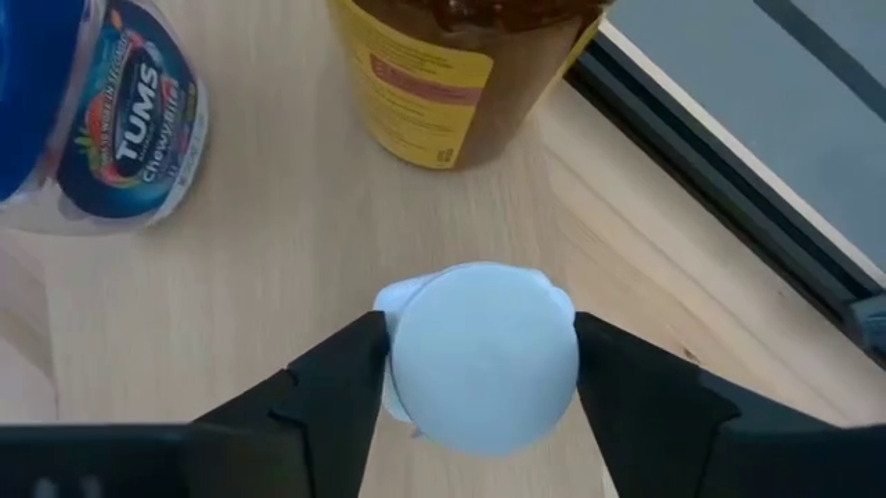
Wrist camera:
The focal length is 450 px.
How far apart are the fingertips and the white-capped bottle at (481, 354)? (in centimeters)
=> 1.7 centimeters
